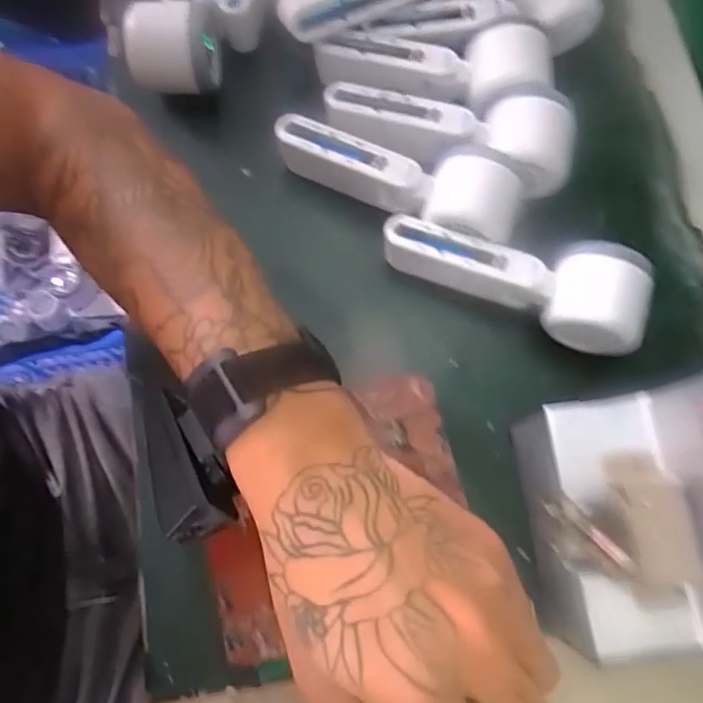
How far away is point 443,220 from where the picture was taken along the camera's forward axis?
14.66 inches

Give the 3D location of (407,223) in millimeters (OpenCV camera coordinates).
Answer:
(37, -83, 377)

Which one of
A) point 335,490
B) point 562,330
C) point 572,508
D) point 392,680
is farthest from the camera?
point 562,330

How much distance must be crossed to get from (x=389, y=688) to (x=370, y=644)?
0.015 metres

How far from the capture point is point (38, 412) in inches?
19.63

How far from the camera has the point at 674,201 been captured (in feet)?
1.349

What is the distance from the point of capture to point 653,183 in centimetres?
41.3

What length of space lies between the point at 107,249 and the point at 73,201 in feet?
0.100

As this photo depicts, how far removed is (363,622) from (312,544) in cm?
3.4

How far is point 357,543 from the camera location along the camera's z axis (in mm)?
213

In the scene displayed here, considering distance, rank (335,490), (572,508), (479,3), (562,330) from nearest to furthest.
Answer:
(335,490), (572,508), (562,330), (479,3)

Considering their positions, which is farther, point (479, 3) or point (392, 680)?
point (479, 3)

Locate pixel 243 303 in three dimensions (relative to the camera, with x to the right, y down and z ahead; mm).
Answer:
(-48, -22, 262)

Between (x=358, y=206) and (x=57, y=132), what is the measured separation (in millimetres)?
202

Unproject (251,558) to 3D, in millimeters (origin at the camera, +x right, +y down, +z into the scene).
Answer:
(-54, 113, 318)

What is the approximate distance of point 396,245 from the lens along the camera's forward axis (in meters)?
0.377

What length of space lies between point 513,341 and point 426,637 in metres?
0.261

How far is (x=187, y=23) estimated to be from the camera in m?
0.411

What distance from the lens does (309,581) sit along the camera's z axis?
0.214m

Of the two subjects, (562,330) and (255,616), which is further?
(562,330)

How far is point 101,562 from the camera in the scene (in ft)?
1.477

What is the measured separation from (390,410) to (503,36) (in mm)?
266
